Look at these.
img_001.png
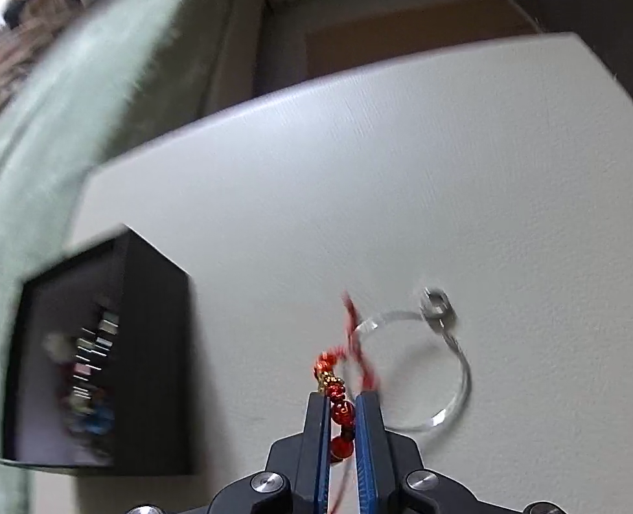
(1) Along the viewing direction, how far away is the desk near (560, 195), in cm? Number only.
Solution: 17.5
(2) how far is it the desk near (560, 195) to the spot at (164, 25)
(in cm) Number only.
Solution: 65.4
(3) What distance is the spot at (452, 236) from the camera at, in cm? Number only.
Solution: 18.6
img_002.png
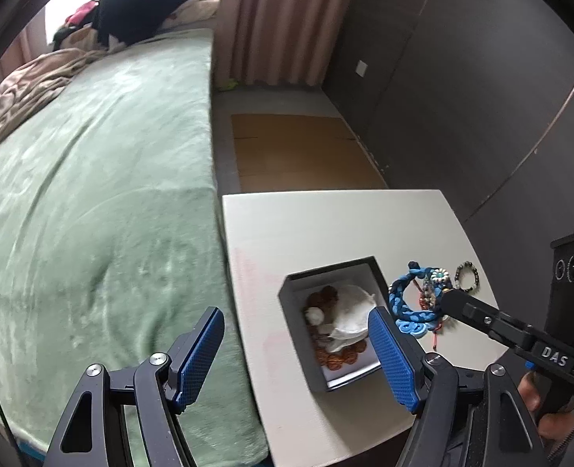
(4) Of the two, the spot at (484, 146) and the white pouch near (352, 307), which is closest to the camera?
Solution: white pouch near (352, 307)
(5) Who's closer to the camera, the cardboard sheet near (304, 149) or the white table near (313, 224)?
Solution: white table
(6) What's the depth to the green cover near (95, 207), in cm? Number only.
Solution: 28.1
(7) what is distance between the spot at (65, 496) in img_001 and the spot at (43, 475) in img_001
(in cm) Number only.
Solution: 3.0
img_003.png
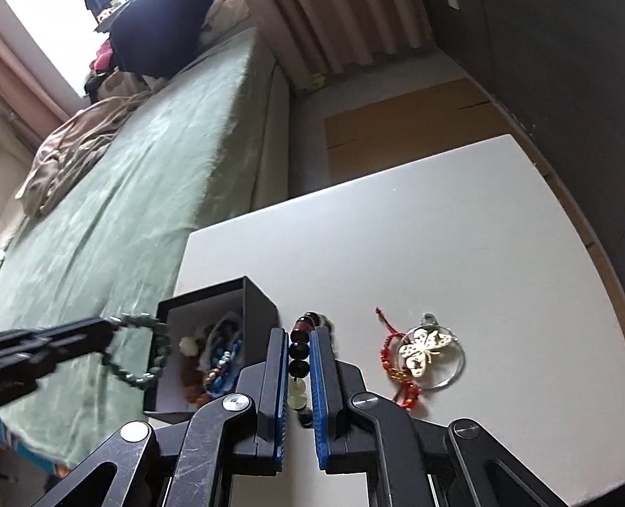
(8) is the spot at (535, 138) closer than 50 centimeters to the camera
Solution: No
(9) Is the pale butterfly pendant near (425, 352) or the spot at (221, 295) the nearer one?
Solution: pale butterfly pendant near (425, 352)
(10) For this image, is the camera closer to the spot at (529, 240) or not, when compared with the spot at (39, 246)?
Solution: Yes
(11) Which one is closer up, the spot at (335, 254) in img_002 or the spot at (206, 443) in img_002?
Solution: spot at (206, 443) in img_002
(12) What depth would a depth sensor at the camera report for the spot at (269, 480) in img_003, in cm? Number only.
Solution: 21.1
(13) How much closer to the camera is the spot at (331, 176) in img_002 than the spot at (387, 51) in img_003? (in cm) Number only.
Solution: 32.9
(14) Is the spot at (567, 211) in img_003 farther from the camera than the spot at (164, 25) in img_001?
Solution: Yes
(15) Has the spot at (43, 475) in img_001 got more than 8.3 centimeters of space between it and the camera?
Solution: Yes
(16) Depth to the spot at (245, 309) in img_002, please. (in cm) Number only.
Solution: 25.3
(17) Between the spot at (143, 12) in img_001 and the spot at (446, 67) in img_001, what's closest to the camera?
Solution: spot at (446, 67) in img_001
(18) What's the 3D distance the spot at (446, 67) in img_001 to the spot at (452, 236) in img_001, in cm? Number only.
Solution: 13.9
